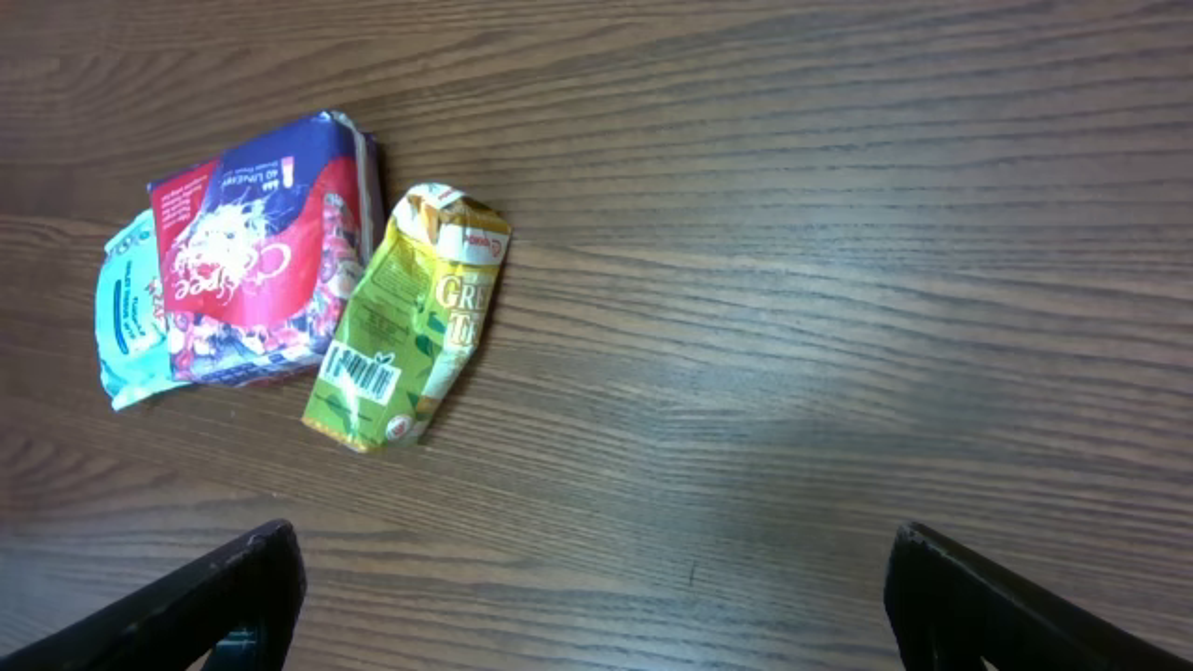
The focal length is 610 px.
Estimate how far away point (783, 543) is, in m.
0.274
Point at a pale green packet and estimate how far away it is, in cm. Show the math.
Location: (407, 334)
Endpoints: (352, 446), (473, 199)
Apparent span = √((473 − 352)² + (446 − 199)²) = 275 px
Physical span ≈ 13.1 cm
Distance = focal length × physical span ÷ apparent span = 610 × 13.1 ÷ 275 = 29.1 cm
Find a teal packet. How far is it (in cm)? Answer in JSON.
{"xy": [131, 306], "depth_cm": 36.2}
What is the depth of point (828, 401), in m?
0.272
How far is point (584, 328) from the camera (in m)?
0.311
